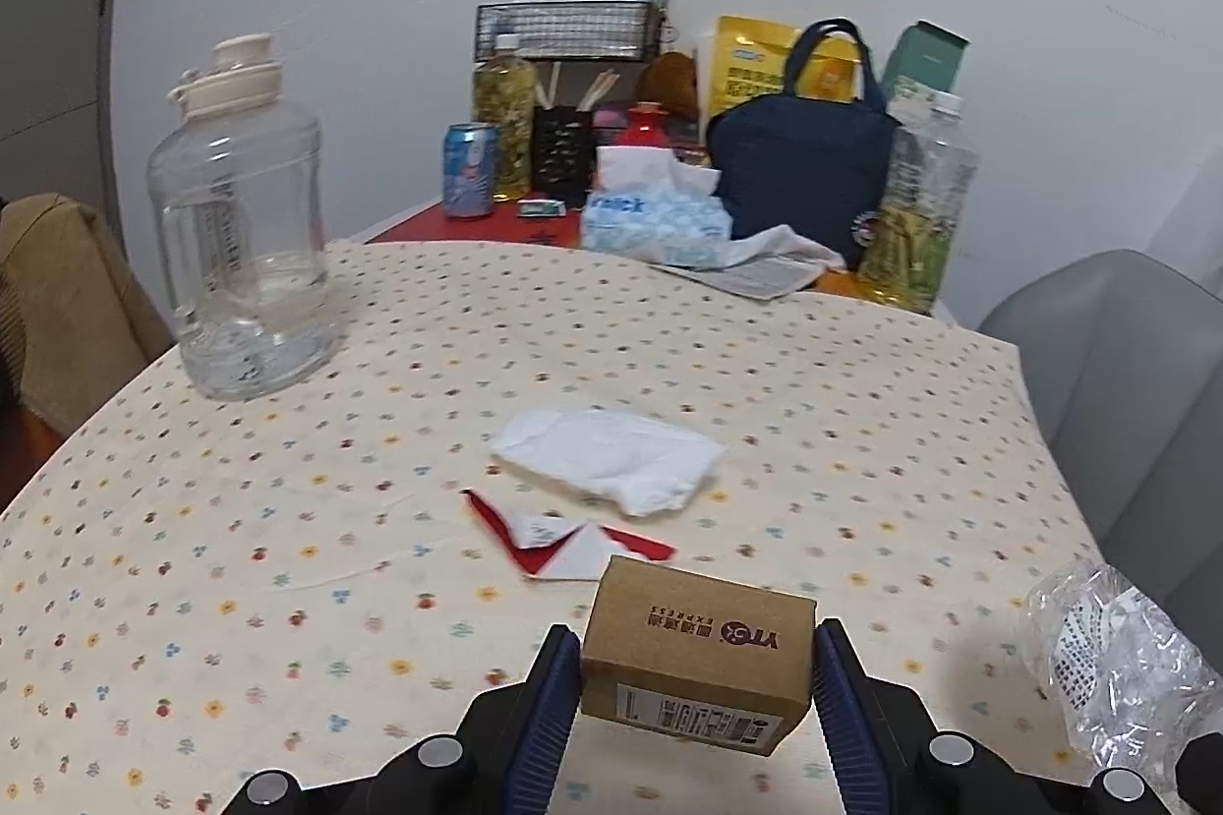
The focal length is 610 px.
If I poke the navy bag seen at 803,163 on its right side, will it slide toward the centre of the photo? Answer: yes
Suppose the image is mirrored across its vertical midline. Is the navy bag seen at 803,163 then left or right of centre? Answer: left
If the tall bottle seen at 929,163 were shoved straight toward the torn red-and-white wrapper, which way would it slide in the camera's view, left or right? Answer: left
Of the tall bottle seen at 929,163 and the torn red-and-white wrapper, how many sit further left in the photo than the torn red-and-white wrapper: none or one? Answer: none
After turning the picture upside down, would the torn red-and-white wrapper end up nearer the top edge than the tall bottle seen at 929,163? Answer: yes
